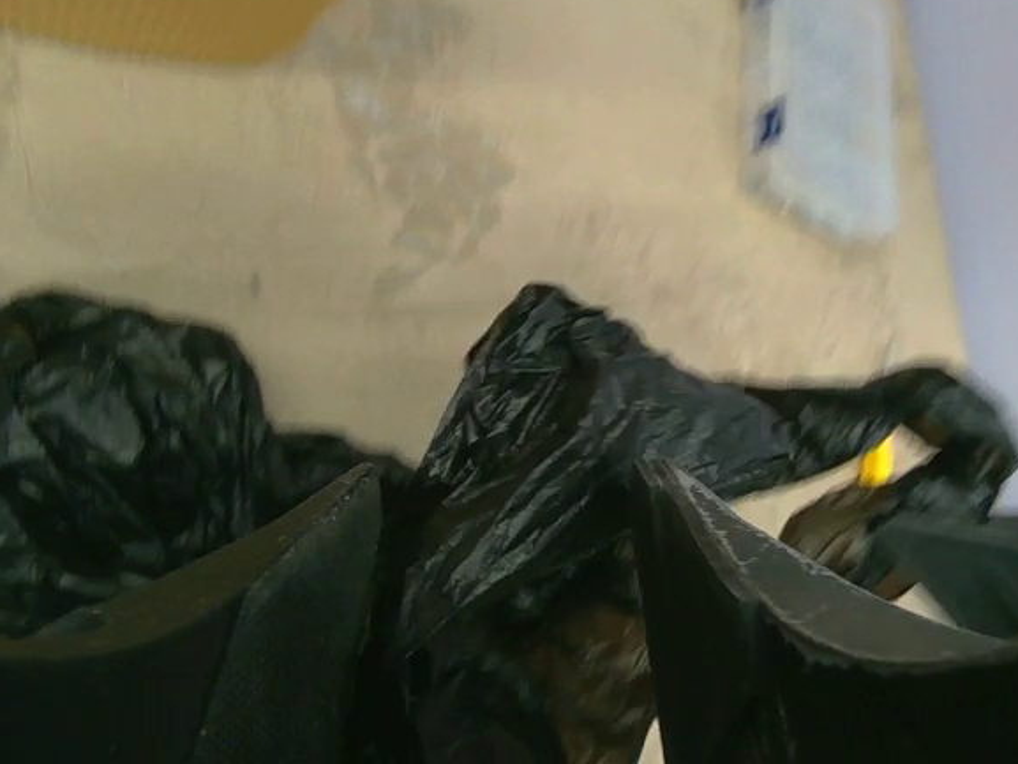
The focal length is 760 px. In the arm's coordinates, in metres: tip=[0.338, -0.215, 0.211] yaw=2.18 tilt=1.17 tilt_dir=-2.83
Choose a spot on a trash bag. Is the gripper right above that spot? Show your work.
Trash bag: pixel (44, 454)
Where the gripper would land: (518, 471)
Error right in the picture: about -0.076 m
Error up in the picture: about 0.009 m
Picture right, in the arm's axes = (cos(yaw), sin(yaw)) = (cos(2.18), sin(2.18)) = (-0.572, 0.820)
Picture up, in the arm's axes = (-sin(yaw), cos(yaw)) = (-0.820, -0.572)
Move = error right * picture right + error up * picture up = -0.076 * (-0.572, 0.820) + 0.009 * (-0.820, -0.572) = (0.036, -0.067) m
New position = tip + move = (0.338, -0.215) + (0.036, -0.067) = (0.374, -0.282) m
Distance to move = sqrt(0.036^2 + (-0.067)^2) = 0.076 m
Lined up (within 0.02 m)? 0.076 >= 0.02, so no
